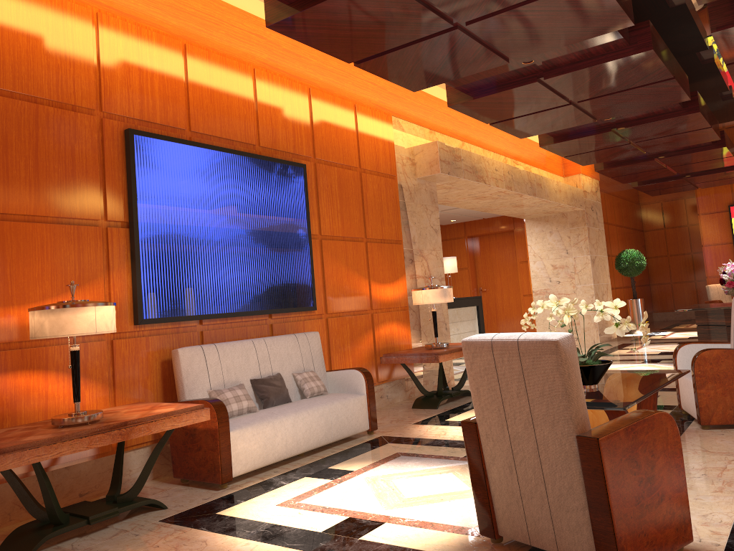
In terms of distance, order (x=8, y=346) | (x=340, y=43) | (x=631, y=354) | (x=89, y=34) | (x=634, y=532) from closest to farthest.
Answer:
(x=634, y=532) < (x=8, y=346) < (x=89, y=34) < (x=340, y=43) < (x=631, y=354)

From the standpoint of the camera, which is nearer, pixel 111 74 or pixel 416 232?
pixel 111 74

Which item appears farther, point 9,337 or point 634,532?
point 9,337

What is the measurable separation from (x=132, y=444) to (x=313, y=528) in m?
1.81

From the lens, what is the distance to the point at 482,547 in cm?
288

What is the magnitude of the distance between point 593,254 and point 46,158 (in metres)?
11.4

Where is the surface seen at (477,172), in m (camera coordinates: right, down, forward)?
(1.57, -1.10, 9.02)

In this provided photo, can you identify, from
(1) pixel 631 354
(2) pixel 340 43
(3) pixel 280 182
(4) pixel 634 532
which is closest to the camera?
(4) pixel 634 532

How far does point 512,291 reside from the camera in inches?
620

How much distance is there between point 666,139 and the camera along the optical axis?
31.8ft

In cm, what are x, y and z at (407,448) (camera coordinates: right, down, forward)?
(32, 155, 498)

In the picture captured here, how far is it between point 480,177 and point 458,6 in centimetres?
453

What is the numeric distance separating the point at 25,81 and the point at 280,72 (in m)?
2.63

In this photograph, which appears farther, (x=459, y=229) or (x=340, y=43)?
(x=459, y=229)

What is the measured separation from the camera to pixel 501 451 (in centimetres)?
277

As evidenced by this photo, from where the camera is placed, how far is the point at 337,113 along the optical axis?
6.96 meters

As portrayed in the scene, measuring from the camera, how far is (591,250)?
1316cm

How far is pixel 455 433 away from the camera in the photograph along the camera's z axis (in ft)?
17.6

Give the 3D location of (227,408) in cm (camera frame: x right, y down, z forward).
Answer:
(-101, 115, 462)

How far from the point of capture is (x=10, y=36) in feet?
13.5

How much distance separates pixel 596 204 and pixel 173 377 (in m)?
11.3

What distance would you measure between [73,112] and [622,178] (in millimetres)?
11146

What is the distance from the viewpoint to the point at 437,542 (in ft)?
9.78
